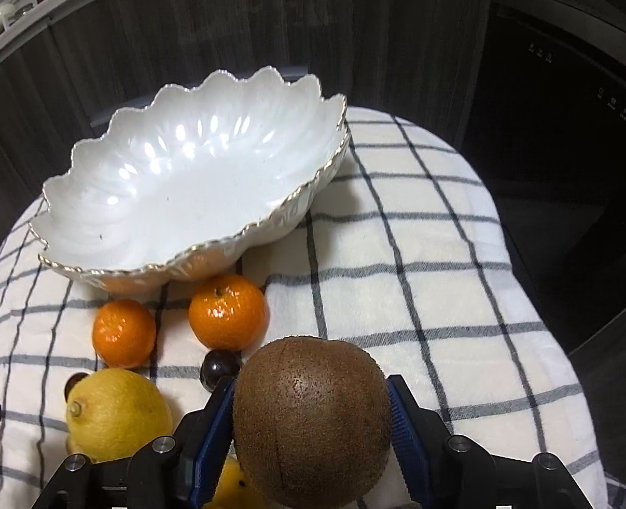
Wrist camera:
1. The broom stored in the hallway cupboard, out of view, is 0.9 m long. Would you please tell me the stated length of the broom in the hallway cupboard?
The broom in the hallway cupboard is stated to be 0.9 m long.
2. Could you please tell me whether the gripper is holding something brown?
Yes, the gripper is holding something brown.
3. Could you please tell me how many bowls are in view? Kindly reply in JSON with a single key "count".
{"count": 1}
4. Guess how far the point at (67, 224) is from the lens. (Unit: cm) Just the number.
22.9
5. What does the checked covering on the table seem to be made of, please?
Woven fabric
